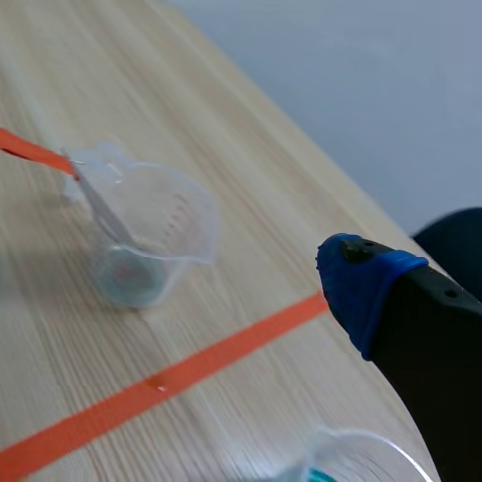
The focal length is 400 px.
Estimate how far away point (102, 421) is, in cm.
25.5
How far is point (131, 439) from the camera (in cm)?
25.4
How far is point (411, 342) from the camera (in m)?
0.08
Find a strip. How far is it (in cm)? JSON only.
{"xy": [38, 451], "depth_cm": 23.3}
